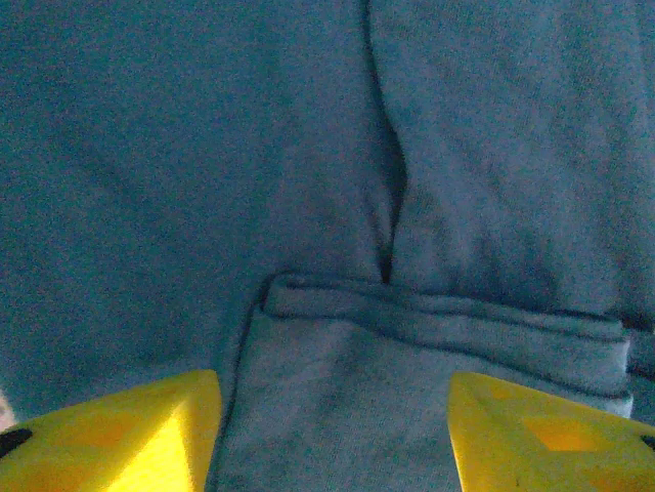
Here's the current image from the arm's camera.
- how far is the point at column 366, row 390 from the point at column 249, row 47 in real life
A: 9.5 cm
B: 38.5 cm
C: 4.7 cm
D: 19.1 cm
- A: 9.5 cm
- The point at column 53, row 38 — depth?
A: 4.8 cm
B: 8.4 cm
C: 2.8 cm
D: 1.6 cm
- B: 8.4 cm
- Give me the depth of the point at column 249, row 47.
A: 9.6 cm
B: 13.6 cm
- A: 9.6 cm
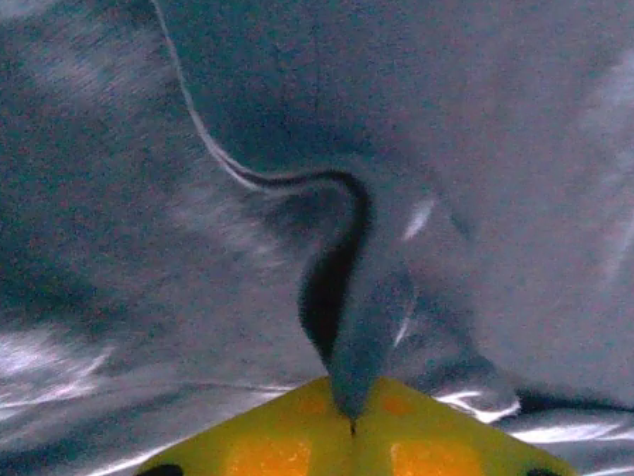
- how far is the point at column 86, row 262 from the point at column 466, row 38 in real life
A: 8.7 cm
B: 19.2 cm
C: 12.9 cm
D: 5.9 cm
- A: 8.7 cm
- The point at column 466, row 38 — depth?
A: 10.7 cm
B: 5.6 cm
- A: 10.7 cm
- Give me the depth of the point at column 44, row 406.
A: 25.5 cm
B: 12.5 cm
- B: 12.5 cm
